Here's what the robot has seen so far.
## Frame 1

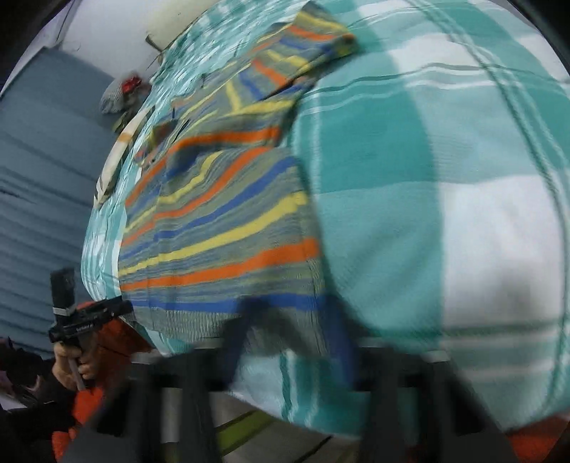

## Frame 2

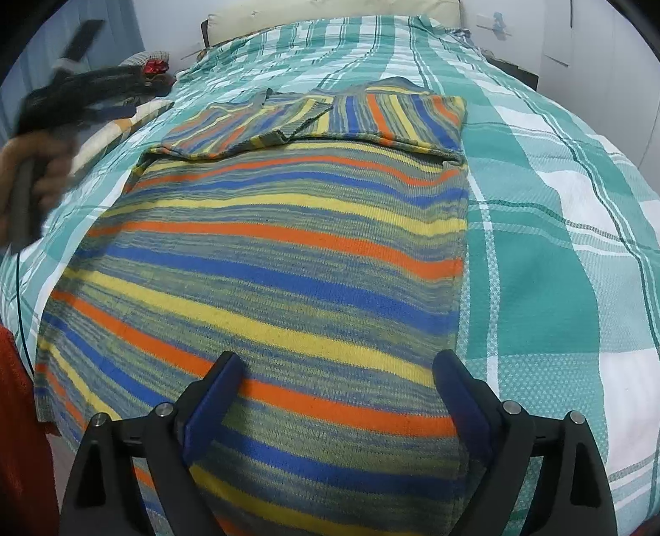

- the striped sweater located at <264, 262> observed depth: 14 cm.
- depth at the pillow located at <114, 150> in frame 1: 57 cm.
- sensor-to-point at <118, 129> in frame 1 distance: 155 cm.
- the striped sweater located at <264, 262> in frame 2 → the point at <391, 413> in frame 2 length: 10 cm.
